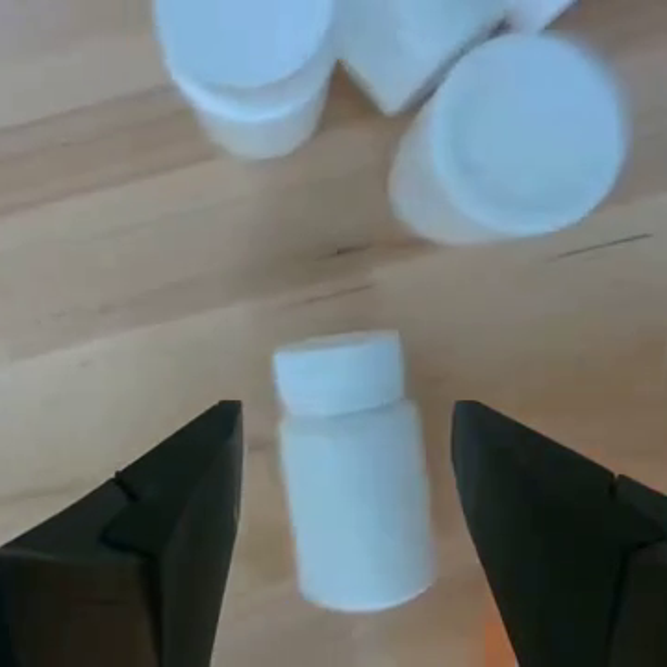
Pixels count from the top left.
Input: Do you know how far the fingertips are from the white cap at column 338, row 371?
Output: about 46 millimeters
